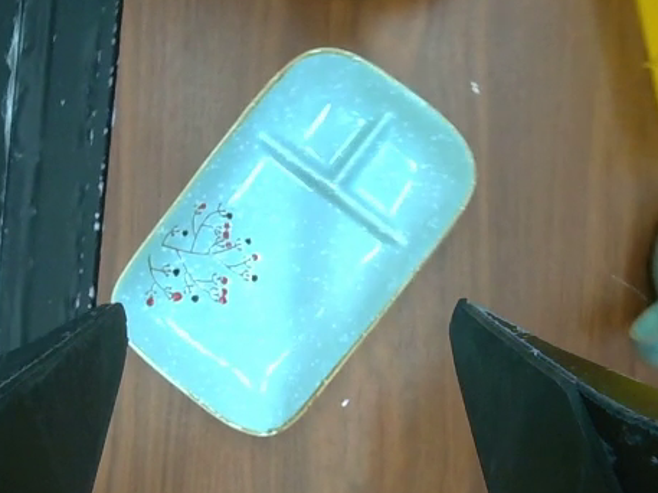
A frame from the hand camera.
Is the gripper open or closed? The gripper is open.
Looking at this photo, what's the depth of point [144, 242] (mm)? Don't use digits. three hundred twenty-seven millimetres
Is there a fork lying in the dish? No, there isn't.
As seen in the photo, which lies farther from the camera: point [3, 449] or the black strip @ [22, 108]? the black strip @ [22, 108]
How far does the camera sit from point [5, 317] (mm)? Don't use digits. three hundred forty-two millimetres
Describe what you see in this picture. A light blue divided dish with a berry-branch design lies on a brown wood-grain surface, with dark gripper fingers at the lower left and right and a speckled black strip along the left edge.
